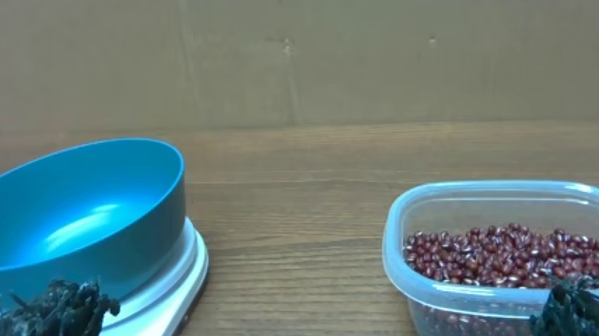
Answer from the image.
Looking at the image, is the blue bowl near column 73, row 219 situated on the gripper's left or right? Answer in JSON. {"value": "left"}
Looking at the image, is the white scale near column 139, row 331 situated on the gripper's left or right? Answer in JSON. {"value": "left"}
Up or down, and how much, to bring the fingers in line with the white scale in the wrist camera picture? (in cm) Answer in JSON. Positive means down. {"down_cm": 17.4}
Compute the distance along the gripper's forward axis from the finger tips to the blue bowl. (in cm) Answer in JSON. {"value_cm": 25.8}
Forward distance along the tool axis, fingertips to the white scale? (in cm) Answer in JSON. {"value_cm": 15.3}
